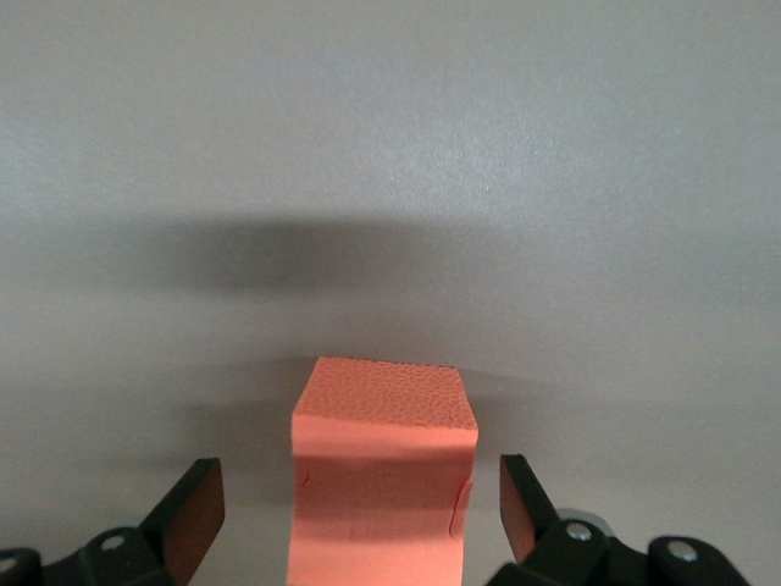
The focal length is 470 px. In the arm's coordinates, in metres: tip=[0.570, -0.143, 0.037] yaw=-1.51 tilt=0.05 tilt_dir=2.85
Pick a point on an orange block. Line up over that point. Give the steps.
Orange block: pixel (381, 477)
Where the gripper would land: (362, 466)
Gap right in the picture ≈ 0.006 m
Gap up in the picture ≈ 0.000 m
Picture right, in the arm's axes = (cos(yaw), sin(yaw)) = (cos(-1.51), sin(-1.51)) = (0.061, -0.998)
Picture up, in the arm's axes = (-sin(yaw), cos(yaw)) = (0.998, 0.061)
Move = gap right · picture right + gap up · picture up = 0.006 · (0.061, -0.998) + 0.000 · (0.998, 0.061) = (0.000, -0.006) m
Target = tip + move = (0.570, -0.143) + (0.000, -0.006) = (0.570, -0.149) m
Length of the move = √(0.000² + (-0.006)²) = 0.006 m
Lined up to begin with (within 0.02 m)? 0.006 < 0.02, so yes
